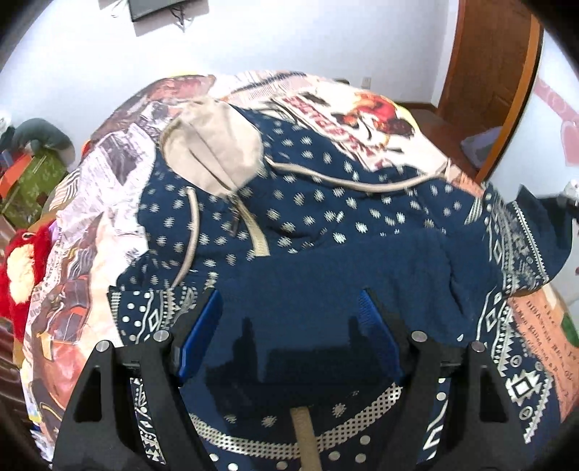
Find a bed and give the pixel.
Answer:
(91, 232)

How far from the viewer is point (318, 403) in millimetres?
134

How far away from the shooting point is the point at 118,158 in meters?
0.349

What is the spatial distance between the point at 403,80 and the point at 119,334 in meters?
2.166

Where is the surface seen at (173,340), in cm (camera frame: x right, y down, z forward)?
(-4.4, 4.0, 6.8)

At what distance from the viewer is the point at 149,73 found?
81.3 cm

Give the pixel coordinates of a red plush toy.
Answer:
(22, 268)

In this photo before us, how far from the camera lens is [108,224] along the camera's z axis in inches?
9.92

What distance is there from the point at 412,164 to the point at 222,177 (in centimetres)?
26.4

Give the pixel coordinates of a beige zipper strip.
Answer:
(308, 435)

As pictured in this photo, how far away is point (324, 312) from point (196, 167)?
0.220m

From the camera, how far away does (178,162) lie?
0.888ft

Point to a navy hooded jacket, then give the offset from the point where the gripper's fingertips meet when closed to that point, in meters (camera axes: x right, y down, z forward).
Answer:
(326, 225), offset (0.037, -0.043, 0.093)

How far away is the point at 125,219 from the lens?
249 millimetres

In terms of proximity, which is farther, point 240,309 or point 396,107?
point 396,107

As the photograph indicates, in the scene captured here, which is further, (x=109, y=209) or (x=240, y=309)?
(x=109, y=209)

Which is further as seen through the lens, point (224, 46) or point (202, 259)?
point (224, 46)

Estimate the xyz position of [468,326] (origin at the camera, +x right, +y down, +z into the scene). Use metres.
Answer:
(0.161, 0.085, 0.139)

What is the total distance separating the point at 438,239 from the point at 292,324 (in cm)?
15.6

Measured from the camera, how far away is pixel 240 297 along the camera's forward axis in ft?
0.564

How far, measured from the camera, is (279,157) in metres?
0.232
